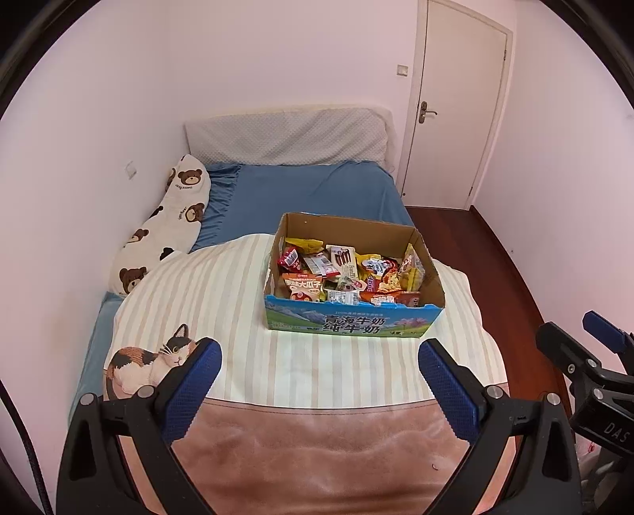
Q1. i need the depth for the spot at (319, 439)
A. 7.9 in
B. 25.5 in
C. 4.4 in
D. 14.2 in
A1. D.

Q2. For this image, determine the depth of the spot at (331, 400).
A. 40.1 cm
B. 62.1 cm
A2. A.

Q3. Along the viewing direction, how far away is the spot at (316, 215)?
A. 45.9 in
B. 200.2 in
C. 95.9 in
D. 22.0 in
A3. D.

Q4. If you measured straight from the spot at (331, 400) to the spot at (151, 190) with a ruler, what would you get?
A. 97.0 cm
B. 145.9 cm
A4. B.

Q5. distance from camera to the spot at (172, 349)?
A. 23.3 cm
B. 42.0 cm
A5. B.

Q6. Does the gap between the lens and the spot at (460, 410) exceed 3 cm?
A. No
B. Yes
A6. B.

